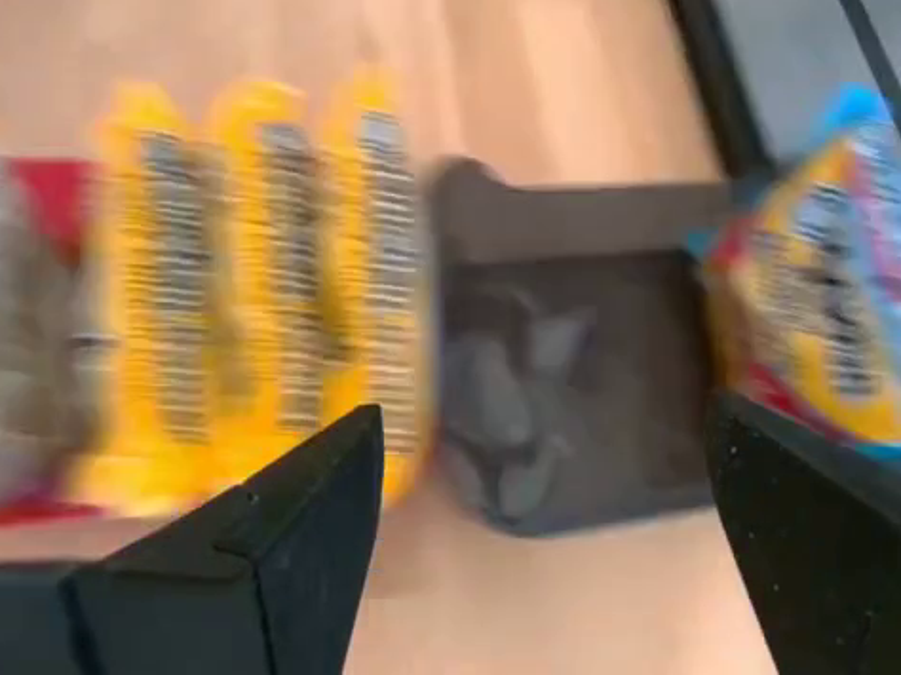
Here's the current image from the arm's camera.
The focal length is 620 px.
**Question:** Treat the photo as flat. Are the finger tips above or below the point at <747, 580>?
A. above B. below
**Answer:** A. above

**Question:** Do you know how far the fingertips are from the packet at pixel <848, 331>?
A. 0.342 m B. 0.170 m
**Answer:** B. 0.170 m

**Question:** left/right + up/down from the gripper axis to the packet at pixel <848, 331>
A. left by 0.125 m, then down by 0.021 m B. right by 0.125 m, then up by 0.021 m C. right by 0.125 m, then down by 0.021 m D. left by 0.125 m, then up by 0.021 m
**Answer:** C. right by 0.125 m, then down by 0.021 m

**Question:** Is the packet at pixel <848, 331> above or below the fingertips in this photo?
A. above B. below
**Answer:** A. above

